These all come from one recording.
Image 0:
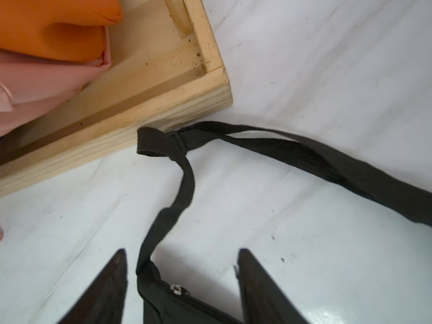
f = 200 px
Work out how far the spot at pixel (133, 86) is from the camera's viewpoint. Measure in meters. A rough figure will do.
0.23 metres, roughly.
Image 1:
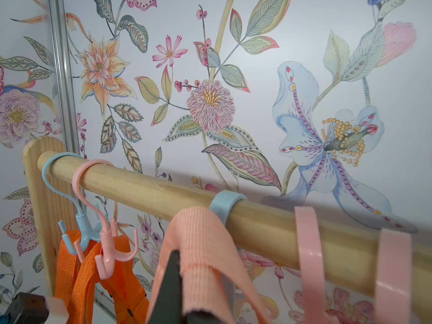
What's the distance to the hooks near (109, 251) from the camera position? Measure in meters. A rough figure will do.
About 0.20 metres.
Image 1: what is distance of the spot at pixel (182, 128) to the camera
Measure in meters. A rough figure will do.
Looks like 0.42 metres.
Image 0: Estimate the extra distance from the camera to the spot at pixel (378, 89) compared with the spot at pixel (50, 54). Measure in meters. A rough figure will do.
The spot at pixel (378, 89) sits 0.08 metres further back.
